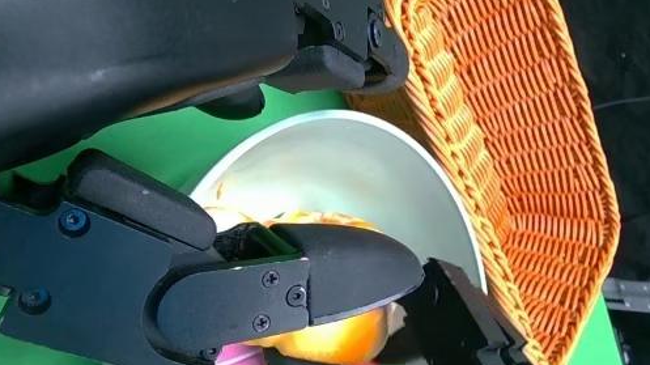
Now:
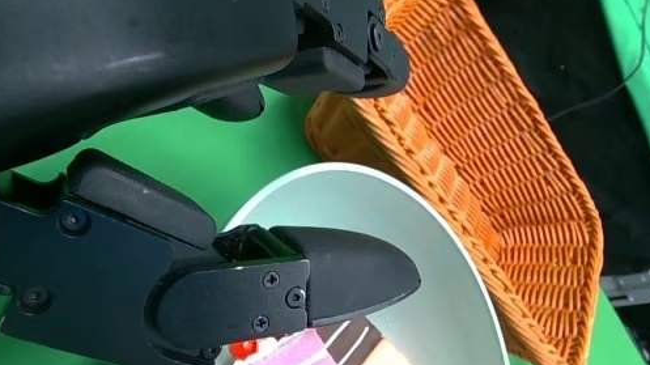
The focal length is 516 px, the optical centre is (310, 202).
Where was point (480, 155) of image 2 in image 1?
[513, 132]
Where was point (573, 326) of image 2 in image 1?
[563, 325]
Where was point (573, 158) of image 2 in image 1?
[609, 156]
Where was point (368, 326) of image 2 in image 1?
hidden
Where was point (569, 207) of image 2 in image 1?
[591, 205]
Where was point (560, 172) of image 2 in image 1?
[592, 167]
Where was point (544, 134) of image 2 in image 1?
[586, 124]
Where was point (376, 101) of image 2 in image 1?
[415, 54]
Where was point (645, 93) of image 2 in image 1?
out of view
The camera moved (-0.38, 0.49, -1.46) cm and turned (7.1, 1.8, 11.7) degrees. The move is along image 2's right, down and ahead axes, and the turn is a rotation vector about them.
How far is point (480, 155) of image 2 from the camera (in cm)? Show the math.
Match in image 1: (513, 132)
Lens distortion: small
With the camera's turn undone = (513, 132) rotated by (-7.1, -1.8, -11.7) degrees = (481, 159)
Shift in y = 159 − 155 = 4 px, too small to triangulate
Depth by eye ≈ 45.7 cm
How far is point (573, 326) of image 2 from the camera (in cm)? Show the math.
Match in image 1: (563, 325)
Lens distortion: small
With the camera's turn undone = (563, 325) rotated by (-7.1, -1.8, -11.7) degrees = (577, 338)
Shift in y = 338 − 326 = 12 px
Pixels from centre = 338 − 202 = 136 px
Depth = (focal length × move down − pixels from centre × move ahead) ÷ shift = (516 × 0.49 − 136 × (-1.46)) ÷ 12 = (252.84 − (-198.56)) ÷ 12 = 451.4 ÷ 12 = 37.6 cm
